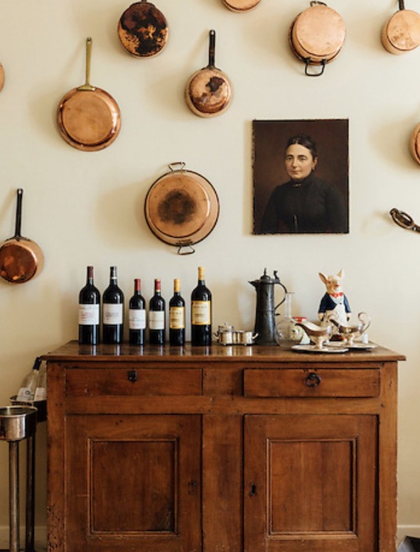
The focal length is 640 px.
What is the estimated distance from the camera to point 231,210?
121 inches

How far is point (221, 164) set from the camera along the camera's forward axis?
3066 millimetres

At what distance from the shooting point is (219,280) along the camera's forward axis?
3055 millimetres

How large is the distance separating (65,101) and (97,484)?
174cm

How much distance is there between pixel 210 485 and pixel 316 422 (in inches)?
19.0

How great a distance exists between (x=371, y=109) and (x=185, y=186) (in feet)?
3.18

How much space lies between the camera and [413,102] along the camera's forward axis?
10.0 ft

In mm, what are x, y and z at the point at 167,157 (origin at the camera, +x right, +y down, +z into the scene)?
(-203, -568, 3067)

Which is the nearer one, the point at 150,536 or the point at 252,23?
the point at 150,536

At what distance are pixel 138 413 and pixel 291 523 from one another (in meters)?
0.73

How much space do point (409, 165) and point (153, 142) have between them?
48.6 inches

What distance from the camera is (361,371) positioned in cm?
246

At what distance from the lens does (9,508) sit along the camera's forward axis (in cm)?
259

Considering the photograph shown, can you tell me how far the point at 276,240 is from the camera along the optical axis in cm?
305

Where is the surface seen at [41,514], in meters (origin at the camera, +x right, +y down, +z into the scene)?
(-0.80, 1.14, 3.07)

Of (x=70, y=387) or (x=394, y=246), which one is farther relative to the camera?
(x=394, y=246)

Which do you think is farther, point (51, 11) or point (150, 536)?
point (51, 11)

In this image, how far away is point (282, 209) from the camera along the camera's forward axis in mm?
3042

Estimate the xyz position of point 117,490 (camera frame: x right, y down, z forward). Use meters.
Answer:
(-0.36, 0.83, 2.49)

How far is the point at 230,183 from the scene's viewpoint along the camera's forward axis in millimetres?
3064

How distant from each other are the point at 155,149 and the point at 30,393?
1266 mm
